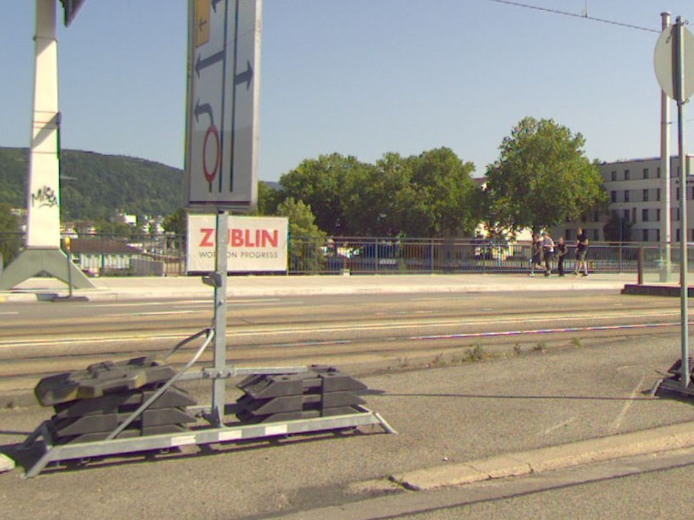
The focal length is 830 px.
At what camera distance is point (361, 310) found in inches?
497

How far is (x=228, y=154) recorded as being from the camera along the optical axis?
5.27 metres

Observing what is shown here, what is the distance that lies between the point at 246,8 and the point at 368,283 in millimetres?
19748

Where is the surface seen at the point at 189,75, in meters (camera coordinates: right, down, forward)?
(-1.11, -1.27, 5.99)

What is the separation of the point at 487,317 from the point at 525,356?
329 cm

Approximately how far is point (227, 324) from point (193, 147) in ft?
15.5

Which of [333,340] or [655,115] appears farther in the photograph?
[655,115]

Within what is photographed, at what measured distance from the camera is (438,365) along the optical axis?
26.0 ft

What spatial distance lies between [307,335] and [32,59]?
14493 millimetres

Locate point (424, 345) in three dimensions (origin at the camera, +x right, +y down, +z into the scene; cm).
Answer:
(82, 86, 874)

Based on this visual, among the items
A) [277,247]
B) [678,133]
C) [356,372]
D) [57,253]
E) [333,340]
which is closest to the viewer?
[678,133]

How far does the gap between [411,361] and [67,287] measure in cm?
1478

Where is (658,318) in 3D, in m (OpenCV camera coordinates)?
(4.47, 0.82, 11.62)

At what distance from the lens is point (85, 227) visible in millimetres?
25993

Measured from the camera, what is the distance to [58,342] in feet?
28.9

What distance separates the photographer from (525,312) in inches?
482

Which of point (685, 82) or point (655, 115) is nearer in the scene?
point (685, 82)

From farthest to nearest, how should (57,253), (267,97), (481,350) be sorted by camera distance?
(57,253) → (481,350) → (267,97)

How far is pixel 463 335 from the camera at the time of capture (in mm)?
9802

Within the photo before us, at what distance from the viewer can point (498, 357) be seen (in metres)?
8.19

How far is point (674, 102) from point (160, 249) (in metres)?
22.3

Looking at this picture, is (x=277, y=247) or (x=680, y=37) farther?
(x=277, y=247)

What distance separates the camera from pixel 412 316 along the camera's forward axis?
11428mm
